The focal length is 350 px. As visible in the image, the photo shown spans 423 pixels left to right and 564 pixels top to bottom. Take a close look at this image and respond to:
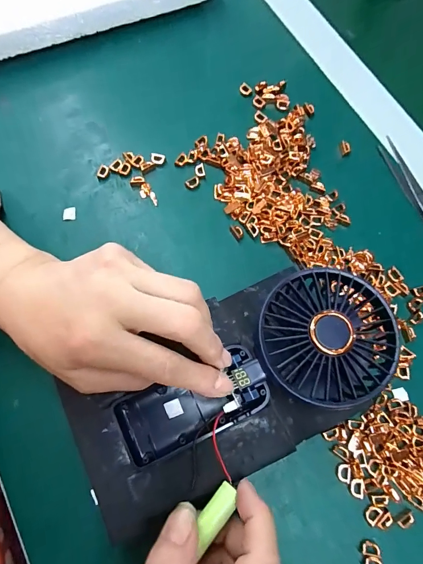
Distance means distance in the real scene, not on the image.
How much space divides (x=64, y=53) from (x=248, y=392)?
14.45 inches

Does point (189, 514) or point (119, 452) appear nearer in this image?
point (189, 514)

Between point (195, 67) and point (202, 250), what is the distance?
20.0 cm

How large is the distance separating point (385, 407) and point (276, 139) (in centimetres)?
24.0

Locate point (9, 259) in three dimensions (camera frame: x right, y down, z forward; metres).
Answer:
(-0.125, -0.013, 0.211)

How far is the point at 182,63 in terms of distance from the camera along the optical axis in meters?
0.362

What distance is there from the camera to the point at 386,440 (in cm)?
24.0

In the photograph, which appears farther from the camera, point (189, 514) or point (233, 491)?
point (233, 491)

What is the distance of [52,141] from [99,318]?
22.7 cm

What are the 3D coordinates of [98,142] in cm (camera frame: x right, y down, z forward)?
(-10.5, -12.6, 32.7)

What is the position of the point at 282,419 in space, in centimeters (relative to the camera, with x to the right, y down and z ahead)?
(4.8, 9.5, 23.5)

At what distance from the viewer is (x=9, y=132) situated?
12.70 inches

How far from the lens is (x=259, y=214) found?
294 millimetres

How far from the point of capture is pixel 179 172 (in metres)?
0.312

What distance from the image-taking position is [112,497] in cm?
20.4

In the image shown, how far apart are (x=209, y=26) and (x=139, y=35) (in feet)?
0.242

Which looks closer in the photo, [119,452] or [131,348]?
[131,348]

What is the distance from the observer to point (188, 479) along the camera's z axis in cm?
20.1

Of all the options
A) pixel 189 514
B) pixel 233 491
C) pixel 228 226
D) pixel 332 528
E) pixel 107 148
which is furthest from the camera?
pixel 107 148

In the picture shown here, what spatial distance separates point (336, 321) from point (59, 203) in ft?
0.776

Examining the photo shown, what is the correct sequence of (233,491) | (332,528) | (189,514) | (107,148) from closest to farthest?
(189,514) → (233,491) → (332,528) → (107,148)

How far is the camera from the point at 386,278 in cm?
28.4

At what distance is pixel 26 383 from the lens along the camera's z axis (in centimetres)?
24.5
